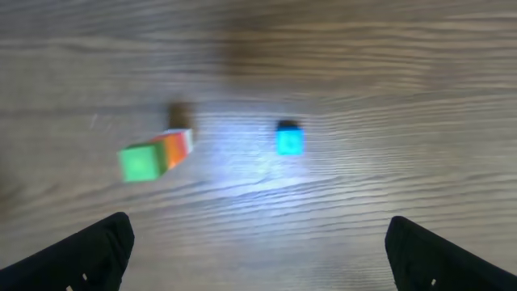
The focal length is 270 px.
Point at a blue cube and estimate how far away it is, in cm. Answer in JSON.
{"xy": [288, 139], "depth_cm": 26.9}
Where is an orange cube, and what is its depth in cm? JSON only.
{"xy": [173, 149], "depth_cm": 23.7}
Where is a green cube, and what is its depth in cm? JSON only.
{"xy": [139, 162], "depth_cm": 19.9}
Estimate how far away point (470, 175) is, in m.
0.298
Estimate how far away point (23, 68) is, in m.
0.291
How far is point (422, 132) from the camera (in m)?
0.289
